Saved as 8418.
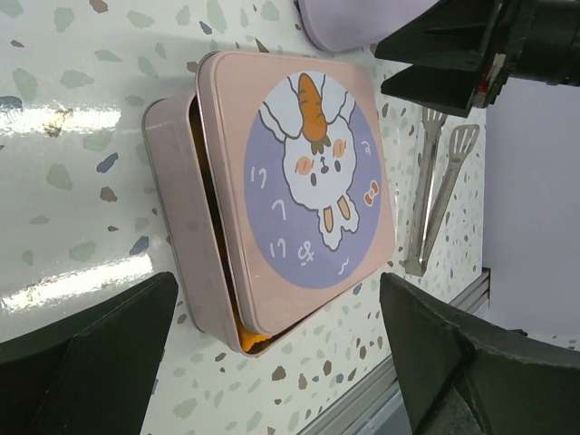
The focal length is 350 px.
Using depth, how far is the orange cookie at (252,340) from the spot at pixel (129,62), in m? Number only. 0.20
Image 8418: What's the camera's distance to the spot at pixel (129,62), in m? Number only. 0.22
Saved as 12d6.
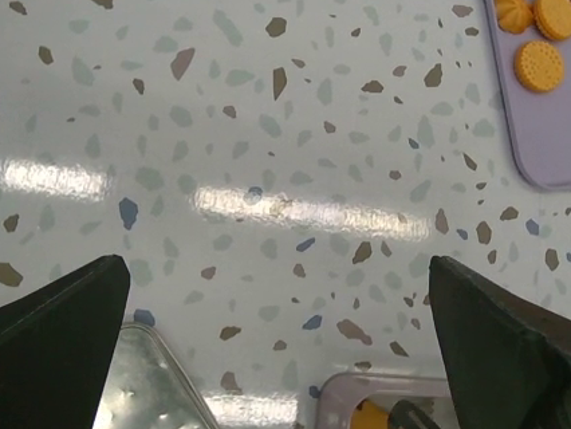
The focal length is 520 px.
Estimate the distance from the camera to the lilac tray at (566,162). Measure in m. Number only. 0.46
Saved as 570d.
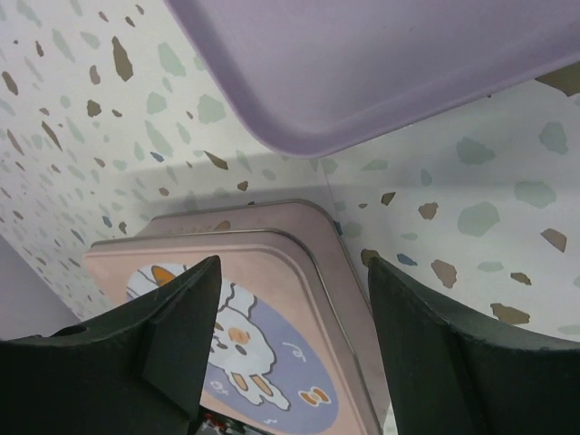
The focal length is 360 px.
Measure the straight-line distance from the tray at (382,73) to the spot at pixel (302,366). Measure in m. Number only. 0.16
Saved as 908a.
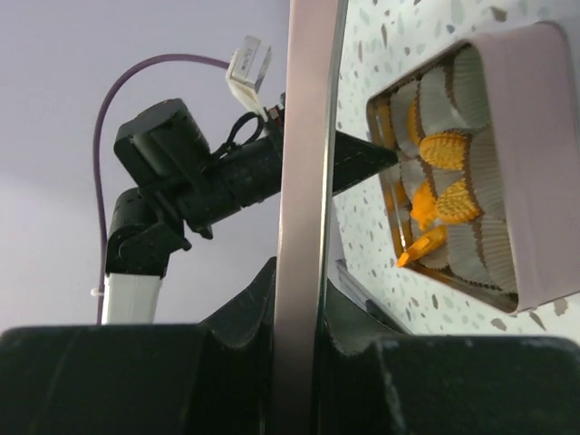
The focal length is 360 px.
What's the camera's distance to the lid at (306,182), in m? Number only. 0.08
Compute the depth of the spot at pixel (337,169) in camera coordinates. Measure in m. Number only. 0.33
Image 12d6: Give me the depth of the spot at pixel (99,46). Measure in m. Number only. 0.37
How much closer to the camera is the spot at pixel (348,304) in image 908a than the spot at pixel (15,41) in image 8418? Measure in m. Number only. 0.09
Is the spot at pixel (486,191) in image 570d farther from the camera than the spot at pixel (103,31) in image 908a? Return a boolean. false
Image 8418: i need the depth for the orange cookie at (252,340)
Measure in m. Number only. 0.24
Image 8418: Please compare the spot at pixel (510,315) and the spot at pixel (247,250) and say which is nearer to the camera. spot at pixel (247,250)
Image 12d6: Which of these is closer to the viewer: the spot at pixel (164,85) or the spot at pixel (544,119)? spot at pixel (164,85)
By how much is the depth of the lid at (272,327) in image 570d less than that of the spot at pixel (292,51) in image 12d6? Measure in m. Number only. 0.21
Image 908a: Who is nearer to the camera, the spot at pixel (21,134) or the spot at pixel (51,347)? spot at pixel (51,347)
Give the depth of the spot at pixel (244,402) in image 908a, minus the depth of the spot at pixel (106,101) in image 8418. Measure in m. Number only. -0.16
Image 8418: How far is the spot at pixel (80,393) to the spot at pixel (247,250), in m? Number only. 0.14
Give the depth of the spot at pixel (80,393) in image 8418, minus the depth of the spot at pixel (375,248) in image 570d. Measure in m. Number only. -0.13
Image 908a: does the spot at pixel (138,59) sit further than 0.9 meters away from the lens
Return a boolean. false
